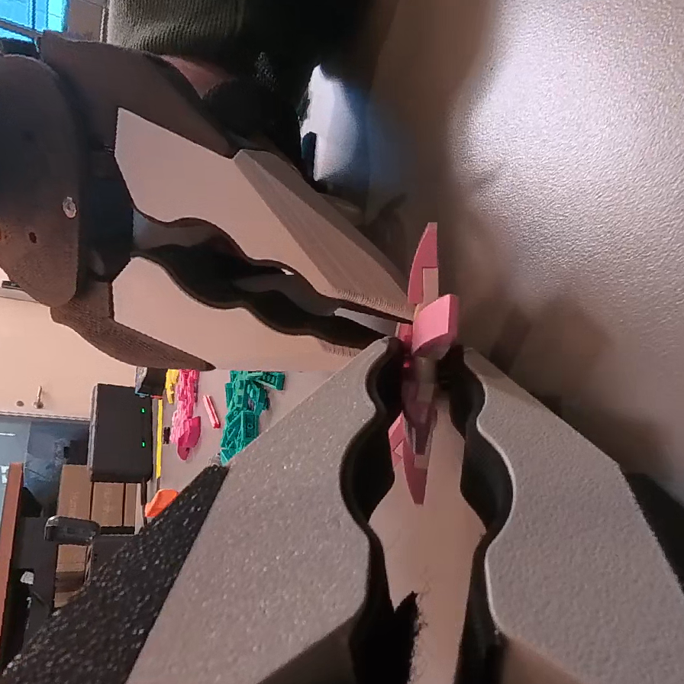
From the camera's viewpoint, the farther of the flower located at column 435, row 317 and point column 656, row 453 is the flower located at column 435, row 317.
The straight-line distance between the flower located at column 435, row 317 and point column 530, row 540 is 5.5 cm.
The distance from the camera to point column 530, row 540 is 7.7 cm.
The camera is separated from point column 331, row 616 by 6.9 cm.
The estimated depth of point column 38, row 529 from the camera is 175.0 cm.
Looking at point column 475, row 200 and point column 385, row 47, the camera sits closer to point column 475, row 200.
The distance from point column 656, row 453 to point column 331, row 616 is 6.0 cm.
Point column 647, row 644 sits 6.1 cm from the camera.
